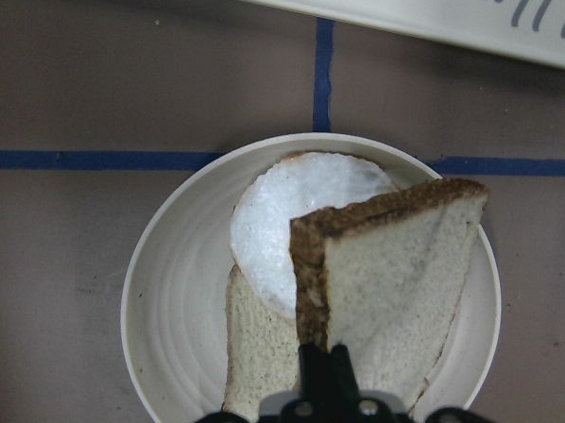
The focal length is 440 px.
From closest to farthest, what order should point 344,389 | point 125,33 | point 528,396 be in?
1. point 344,389
2. point 125,33
3. point 528,396

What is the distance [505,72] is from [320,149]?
4.45 inches

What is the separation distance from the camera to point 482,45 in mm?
229

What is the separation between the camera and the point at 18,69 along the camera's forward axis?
0.739 feet

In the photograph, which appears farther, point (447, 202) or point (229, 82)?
point (229, 82)

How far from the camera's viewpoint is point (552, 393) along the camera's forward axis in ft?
0.89

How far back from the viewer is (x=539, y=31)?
0.23 m

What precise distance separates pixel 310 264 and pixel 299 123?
0.11 metres

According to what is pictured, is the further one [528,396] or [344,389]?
[528,396]

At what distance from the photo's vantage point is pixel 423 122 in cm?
24.0

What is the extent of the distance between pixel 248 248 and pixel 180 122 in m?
0.08

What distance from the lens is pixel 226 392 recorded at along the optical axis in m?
0.24

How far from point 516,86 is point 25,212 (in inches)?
10.81

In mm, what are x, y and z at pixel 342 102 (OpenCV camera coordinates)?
(32, -59, 236)

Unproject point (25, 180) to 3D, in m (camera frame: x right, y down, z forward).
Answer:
(-0.136, -0.016, 0.234)

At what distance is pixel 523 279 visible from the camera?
0.846 feet

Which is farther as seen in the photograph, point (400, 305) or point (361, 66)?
point (361, 66)

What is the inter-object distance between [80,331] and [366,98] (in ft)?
0.67

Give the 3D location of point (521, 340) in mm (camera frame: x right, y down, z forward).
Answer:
(146, 79, 265)

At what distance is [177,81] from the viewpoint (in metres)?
0.23

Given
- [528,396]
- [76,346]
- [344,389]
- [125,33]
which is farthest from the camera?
[528,396]

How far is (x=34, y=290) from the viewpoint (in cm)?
24.4

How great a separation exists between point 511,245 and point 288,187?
0.14 meters
